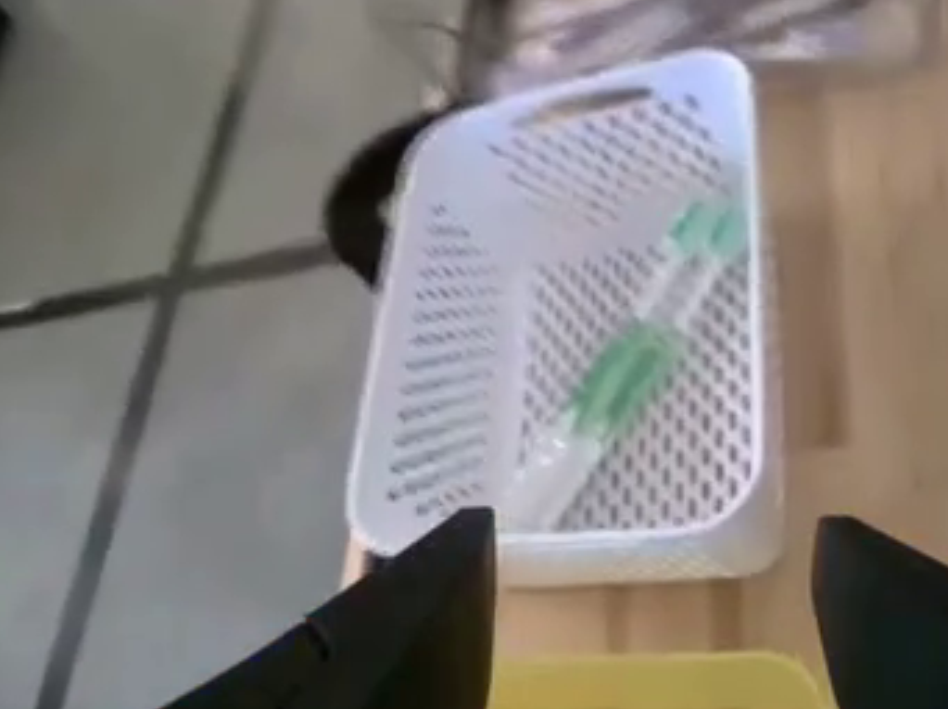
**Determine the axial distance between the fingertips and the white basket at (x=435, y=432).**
Close to 24.4 cm.

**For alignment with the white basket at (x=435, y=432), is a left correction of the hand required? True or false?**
true

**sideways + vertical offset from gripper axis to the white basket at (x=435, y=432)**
Move 6.9 cm left and 7.7 cm down.

